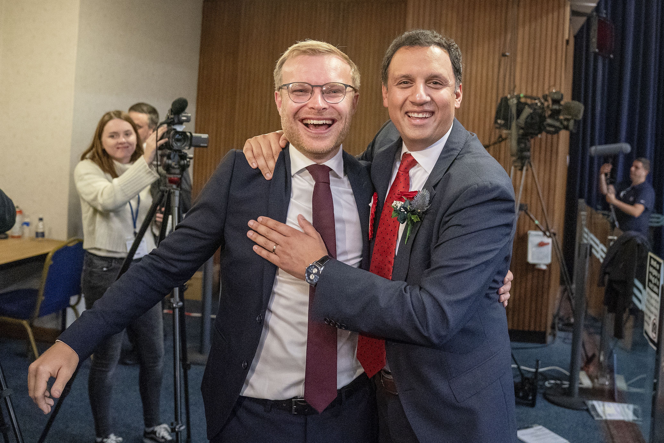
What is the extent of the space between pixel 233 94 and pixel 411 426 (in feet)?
18.8

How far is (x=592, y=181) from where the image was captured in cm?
768

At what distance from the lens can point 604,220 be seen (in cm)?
365

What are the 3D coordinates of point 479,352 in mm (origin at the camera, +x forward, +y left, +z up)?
(1302, -373, -330)

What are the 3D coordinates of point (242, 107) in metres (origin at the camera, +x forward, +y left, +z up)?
(6.42, 1.11, 1.41)

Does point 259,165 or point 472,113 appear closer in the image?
point 259,165

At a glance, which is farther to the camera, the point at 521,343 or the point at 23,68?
the point at 521,343

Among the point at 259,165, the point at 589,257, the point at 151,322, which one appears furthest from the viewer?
the point at 589,257

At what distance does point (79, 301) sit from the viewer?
12.6 ft

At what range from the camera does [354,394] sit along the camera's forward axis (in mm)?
1412

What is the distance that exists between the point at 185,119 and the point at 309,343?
51.7 inches

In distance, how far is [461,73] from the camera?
1.48m

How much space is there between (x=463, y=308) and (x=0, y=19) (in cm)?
460

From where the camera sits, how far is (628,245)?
10.0 feet

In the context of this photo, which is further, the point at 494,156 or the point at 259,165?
the point at 494,156

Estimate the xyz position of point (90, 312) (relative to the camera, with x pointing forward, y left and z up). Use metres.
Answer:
(1.20, 0.56, -0.21)

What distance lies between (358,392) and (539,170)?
423 centimetres

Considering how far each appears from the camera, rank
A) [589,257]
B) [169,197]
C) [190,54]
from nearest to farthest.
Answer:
1. [169,197]
2. [589,257]
3. [190,54]

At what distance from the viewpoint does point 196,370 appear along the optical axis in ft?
12.3

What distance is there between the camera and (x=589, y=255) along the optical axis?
3617 mm

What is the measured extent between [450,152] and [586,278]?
2.71 metres

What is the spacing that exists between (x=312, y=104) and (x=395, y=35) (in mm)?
5132

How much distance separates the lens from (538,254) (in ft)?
15.8
